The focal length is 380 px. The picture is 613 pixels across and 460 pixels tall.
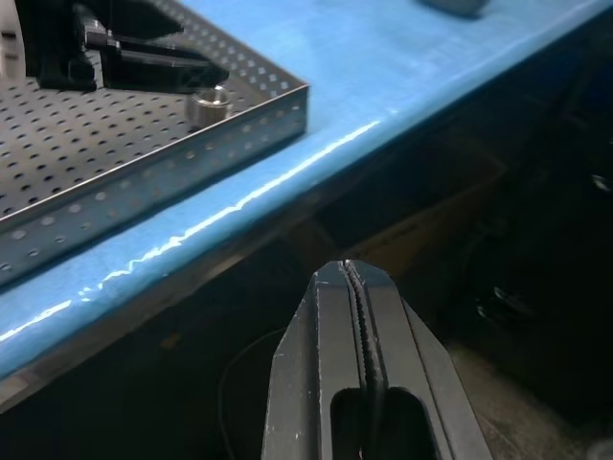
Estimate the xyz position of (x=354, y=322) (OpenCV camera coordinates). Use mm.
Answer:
(10, 18, 74)

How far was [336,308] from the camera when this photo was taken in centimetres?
7.7

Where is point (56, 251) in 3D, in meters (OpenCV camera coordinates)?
(-0.147, 0.013, 0.226)

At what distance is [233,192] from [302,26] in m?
0.261

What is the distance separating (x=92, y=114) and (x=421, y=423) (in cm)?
33.1

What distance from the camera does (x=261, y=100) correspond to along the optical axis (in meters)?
0.313

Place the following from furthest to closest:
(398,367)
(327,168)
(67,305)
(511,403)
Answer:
(511,403) → (327,168) → (67,305) → (398,367)

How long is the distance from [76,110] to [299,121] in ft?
0.601

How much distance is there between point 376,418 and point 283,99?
0.241 m

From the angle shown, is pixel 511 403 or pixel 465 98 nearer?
pixel 465 98

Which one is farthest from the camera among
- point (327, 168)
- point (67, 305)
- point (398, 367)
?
point (327, 168)

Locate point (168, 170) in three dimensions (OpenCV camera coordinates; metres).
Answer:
(-0.085, -0.039, 0.242)

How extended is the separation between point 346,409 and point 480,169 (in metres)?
0.889

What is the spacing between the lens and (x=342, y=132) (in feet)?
1.011

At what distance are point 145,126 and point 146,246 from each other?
11.1cm

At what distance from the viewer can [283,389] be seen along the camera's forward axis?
0.211 feet

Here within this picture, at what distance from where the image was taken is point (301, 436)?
0.057m

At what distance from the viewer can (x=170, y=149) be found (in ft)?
0.760

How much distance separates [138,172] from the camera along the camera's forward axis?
0.747 feet

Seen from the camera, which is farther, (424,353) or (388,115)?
(388,115)

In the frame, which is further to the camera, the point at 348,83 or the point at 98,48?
the point at 348,83

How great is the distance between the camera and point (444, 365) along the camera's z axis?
0.220 feet

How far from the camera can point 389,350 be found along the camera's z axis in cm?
6.7
